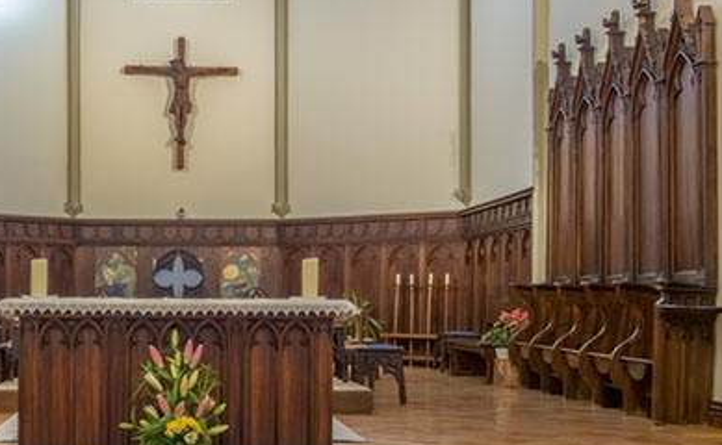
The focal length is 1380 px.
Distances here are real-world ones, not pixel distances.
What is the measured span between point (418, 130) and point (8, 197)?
514 centimetres

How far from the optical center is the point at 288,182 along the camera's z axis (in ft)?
59.1

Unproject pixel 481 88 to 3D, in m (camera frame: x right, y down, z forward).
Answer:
(1.33, -1.50, 15.60)

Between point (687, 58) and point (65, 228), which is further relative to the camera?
point (65, 228)

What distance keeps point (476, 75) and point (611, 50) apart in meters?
4.53

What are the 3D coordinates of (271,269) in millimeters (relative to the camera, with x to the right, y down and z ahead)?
(-1142, 606, 17692)

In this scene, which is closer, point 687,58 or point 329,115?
point 687,58

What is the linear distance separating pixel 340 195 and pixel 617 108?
6.58 meters

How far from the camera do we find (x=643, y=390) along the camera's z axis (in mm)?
10450

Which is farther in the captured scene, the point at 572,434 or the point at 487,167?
the point at 487,167

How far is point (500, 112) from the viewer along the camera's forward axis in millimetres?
14889

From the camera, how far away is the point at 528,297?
13068 millimetres

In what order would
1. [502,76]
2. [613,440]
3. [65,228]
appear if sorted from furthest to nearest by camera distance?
[65,228], [502,76], [613,440]

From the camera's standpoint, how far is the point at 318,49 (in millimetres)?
17773

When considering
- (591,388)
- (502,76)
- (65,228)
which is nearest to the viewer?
(591,388)

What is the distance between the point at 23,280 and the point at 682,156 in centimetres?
937

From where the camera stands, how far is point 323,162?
17.7m

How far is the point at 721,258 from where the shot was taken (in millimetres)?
9672

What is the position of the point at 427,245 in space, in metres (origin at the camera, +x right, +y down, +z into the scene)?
(0.77, 0.27, 16.41)

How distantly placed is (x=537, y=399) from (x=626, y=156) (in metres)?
2.26

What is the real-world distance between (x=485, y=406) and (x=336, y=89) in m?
7.25

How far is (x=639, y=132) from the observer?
1096 cm

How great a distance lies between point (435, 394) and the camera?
12.4 m
